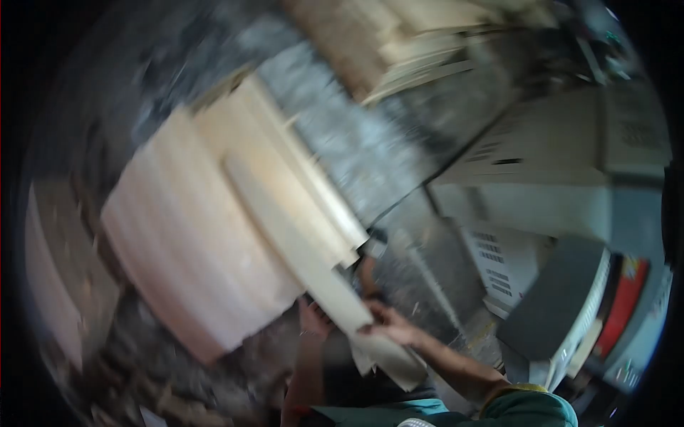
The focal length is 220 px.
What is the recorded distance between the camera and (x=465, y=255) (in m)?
1.19

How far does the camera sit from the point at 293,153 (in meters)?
0.81

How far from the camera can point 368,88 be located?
0.81 metres

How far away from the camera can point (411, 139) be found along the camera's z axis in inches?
42.93

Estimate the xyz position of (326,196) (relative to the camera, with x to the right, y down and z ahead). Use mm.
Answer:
(-70, -80, 842)

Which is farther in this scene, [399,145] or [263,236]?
[399,145]

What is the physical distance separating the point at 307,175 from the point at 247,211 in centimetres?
26.8

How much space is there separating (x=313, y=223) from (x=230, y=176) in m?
0.35

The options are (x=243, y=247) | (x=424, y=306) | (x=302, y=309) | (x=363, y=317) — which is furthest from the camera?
(x=424, y=306)

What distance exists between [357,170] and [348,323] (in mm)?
779

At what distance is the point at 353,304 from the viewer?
17.93 inches

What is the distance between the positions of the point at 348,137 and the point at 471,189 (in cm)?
62.2

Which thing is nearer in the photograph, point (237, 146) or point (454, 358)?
point (454, 358)

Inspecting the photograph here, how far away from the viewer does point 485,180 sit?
29.51 inches

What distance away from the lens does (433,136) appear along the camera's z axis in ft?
3.64

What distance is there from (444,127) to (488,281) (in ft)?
3.22

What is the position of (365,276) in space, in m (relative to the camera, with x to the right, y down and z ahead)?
(0.092, 0.269, 0.968)

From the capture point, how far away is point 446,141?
1.13m

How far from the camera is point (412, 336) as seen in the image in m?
0.37

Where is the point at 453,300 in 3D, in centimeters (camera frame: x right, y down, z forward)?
(73.8, 56.6, 128.3)

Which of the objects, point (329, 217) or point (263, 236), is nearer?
point (263, 236)

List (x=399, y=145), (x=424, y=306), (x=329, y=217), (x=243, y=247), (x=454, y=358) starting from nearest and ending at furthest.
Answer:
(x=454, y=358) < (x=243, y=247) < (x=329, y=217) < (x=399, y=145) < (x=424, y=306)

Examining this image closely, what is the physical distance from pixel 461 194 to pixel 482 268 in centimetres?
58.1
